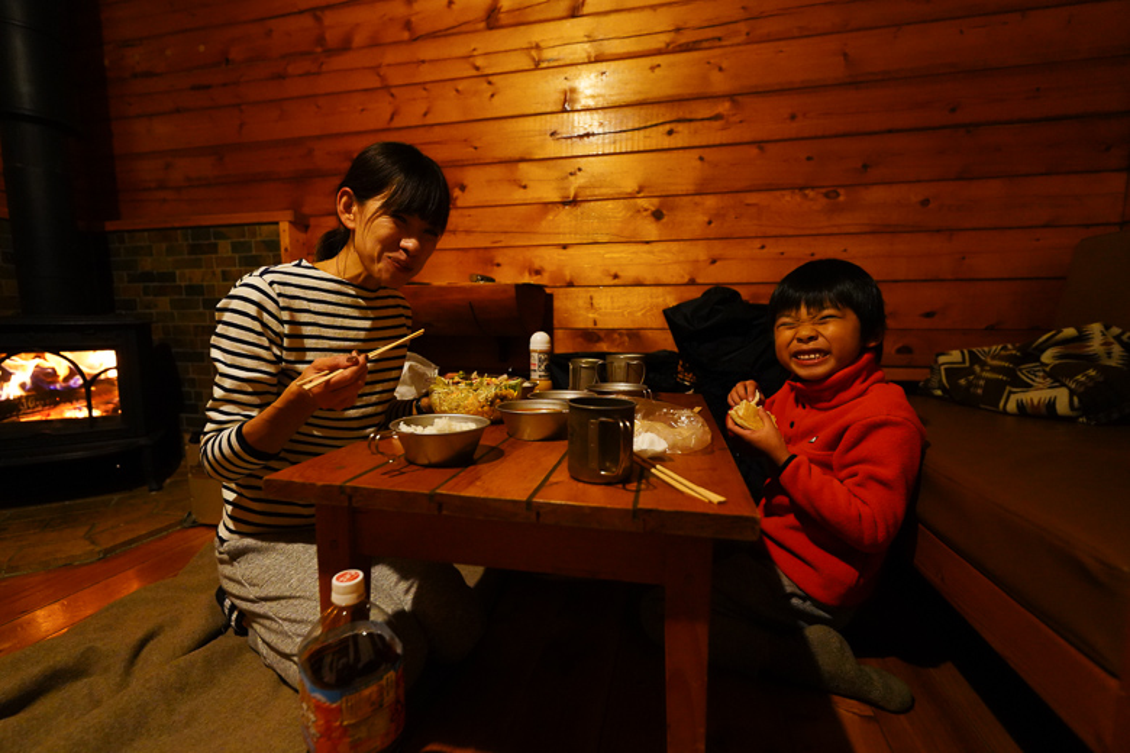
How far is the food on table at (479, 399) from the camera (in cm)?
127.0
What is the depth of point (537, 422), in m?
1.058
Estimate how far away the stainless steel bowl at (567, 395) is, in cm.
129.0
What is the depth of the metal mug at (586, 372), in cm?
162.9
